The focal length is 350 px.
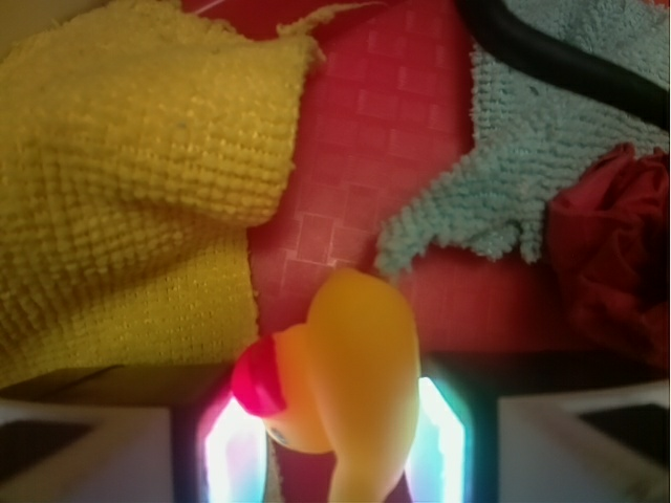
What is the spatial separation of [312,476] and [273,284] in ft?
0.127

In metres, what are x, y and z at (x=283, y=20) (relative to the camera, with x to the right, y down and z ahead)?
(-0.008, -0.051, 0.072)

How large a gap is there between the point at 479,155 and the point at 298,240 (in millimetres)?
38

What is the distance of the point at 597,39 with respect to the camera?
0.069 metres

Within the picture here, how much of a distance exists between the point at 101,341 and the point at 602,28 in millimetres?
124

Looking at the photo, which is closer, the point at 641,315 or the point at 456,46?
the point at 641,315

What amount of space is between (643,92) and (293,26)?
2.95 inches

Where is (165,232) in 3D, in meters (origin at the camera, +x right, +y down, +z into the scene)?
(-0.024, -0.004, 0.054)

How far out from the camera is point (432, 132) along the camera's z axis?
0.077 metres

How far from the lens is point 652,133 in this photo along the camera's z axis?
0.063 metres

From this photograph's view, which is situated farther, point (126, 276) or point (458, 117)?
point (458, 117)

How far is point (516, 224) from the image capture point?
0.063 m

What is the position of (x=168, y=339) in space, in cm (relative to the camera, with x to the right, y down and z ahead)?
(-2.7, 1.5, 6.2)

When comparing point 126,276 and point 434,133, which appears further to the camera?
point 434,133

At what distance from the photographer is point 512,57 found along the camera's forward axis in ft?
0.234

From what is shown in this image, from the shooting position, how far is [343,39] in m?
0.078

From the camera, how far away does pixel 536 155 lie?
0.197 ft

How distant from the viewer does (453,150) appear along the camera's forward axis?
0.076 metres

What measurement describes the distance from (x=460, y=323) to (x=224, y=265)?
0.049 m

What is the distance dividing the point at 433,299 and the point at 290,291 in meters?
0.029

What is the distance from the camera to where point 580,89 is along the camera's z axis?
0.215ft
